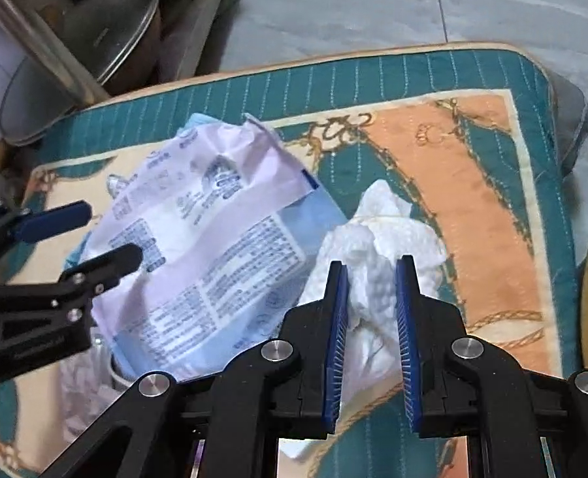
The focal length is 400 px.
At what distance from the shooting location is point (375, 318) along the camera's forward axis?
13.5 cm

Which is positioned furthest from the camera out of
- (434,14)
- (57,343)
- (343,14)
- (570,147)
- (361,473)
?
(343,14)

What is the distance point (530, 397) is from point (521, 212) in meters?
0.184

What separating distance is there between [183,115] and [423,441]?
1.017 ft

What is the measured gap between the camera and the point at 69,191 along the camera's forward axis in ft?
1.182

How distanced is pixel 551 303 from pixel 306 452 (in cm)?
16.6

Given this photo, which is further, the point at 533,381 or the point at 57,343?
the point at 57,343

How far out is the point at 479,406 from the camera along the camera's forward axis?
0.214 ft

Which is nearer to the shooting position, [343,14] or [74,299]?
[74,299]

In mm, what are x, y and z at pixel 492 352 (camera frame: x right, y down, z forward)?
(40, 25, 74)

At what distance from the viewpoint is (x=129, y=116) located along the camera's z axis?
0.359m

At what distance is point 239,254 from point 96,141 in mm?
252

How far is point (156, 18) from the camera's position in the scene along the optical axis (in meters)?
0.484

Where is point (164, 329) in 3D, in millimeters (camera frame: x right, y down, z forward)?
(-77, 54, 225)

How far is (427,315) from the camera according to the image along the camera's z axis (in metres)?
0.091

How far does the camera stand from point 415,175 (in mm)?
248

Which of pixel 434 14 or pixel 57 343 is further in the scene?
pixel 434 14

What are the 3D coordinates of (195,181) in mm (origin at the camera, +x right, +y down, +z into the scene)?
(-61, -33, 238)

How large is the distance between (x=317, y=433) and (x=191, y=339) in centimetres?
16.1

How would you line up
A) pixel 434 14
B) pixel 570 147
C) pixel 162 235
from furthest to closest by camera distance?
pixel 434 14, pixel 570 147, pixel 162 235

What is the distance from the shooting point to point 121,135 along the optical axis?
35.5cm

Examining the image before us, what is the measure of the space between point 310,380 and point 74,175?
14.73 inches

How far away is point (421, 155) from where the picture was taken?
0.821 feet
